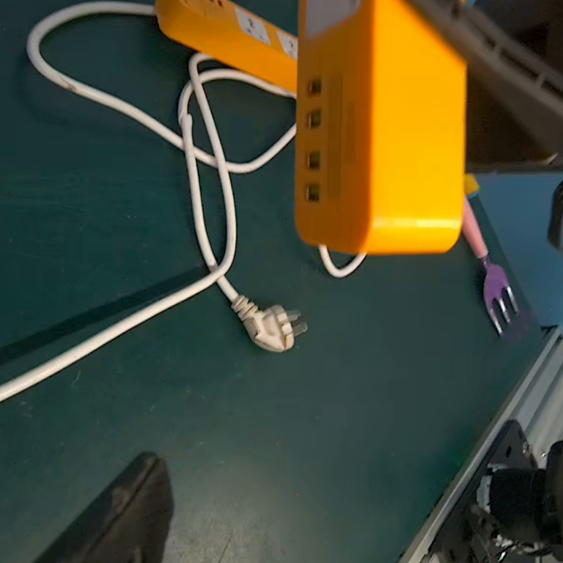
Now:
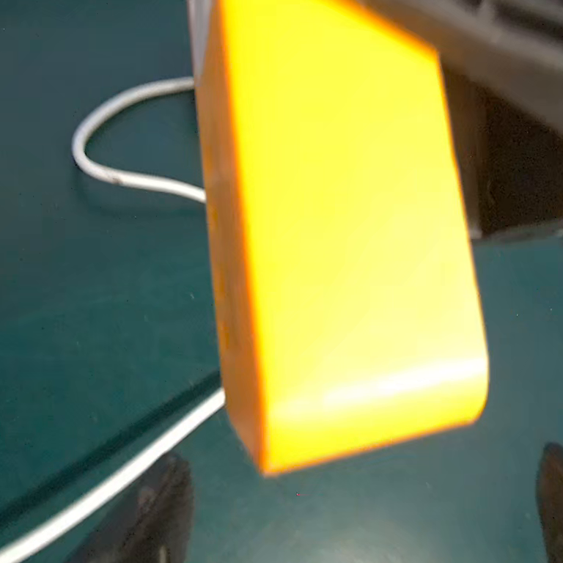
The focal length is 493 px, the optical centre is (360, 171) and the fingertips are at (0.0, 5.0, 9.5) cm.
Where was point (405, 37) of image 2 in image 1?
[454, 56]
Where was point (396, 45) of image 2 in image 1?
[449, 59]
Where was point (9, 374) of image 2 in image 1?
out of view
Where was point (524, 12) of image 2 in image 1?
[514, 56]
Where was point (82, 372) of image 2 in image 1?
[11, 265]
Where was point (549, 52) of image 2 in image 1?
[520, 79]
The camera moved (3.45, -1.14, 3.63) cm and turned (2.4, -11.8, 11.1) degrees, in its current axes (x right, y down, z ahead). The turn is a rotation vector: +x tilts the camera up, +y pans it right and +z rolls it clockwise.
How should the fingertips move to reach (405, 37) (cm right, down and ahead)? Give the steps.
Same point in image 1: (454, 56)
Lens distortion: small
Corrected for the turn = (454, 56) rotated by (-2.4, 11.8, -11.1) degrees = (539, 45)
Disparity in x = 539 - 405 = 134 px
Pixels from centre = 539 - 360 = 179 px
Depth = (focal length · move right - pixels from centre · move ahead) / disparity = (493 · 3.45 - 179 · 3.63) / 134 = (1700.85 - 649.77) / 134 = 1051.08 / 134 = 7.8 cm
Right of the camera = (x - centre x) · depth / focal length = (405 - 360) · 7.8 / 493 = 0.7 cm
Down from the camera = (y - centre y) · depth / focal length = (37 - 171) · 7.8 / 493 = -2.1 cm
From the fingertips = (right, down, depth) - fingertips = (0.7, -2.1, 7.8) - (0.0, 5.0, 9.5) = (0.7, -7.1, -1.7) cm
Between the fingers? no
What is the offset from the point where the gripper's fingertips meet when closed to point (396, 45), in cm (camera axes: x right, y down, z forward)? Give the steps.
Same point in image 1: (449, 59)
Lens distortion: small
Corrected for the turn = (449, 59) rotated by (-2.4, 11.8, -11.1) degrees = (534, 49)
Disparity in x = 534 - 396 = 138 px
Pixels from centre = 534 - 360 = 174 px
Depth = (focal length · move right - pixels from centre · move ahead) / disparity = (493 · 3.45 - 174 · 3.63) / 138 = (1700.85 - 631.62) / 138 = 1069.23 / 138 = 7.7 cm
Right of the camera = (x - centre x) · depth / focal length = (396 - 360) · 7.7 / 493 = 0.6 cm
Down from the camera = (y - centre y) · depth / focal length = (45 - 171) · 7.7 / 493 = -2.0 cm
From the fingertips = (right, down, depth) - fingertips = (0.6, -2.0, 7.7) - (0.0, 5.0, 9.5) = (0.6, -7.0, -1.8) cm
Between the fingers? no
